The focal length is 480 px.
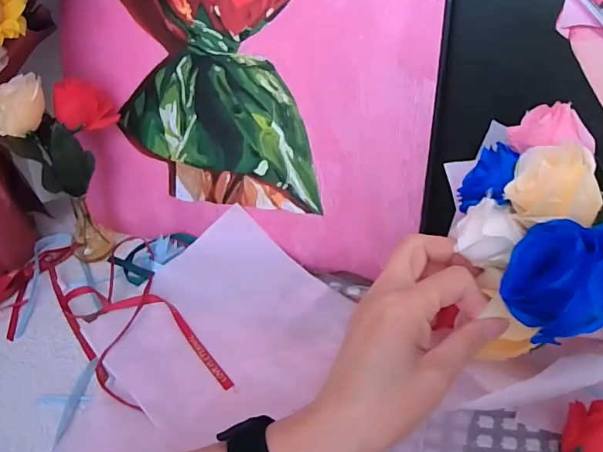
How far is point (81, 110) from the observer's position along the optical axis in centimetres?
44.2

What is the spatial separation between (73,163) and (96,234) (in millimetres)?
100

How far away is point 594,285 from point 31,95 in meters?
0.474

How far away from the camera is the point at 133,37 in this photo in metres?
0.451

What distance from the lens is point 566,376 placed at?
222 mm

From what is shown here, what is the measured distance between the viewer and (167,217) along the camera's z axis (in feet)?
1.768

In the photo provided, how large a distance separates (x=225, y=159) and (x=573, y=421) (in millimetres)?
399

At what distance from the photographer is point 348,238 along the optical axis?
1.549 feet

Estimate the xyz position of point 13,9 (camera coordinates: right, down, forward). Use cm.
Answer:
(-28.2, -19.3, 35.4)

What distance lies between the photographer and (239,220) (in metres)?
0.501

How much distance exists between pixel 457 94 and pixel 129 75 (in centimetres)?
34.1

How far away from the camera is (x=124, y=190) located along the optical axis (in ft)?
1.798

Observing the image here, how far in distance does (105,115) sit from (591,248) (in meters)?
0.458

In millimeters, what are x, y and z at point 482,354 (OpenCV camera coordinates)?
(97, 72, 241)

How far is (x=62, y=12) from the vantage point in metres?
0.466

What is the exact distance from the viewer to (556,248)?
20.2 cm

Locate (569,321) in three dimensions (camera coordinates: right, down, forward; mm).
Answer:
(124, 47, 195)
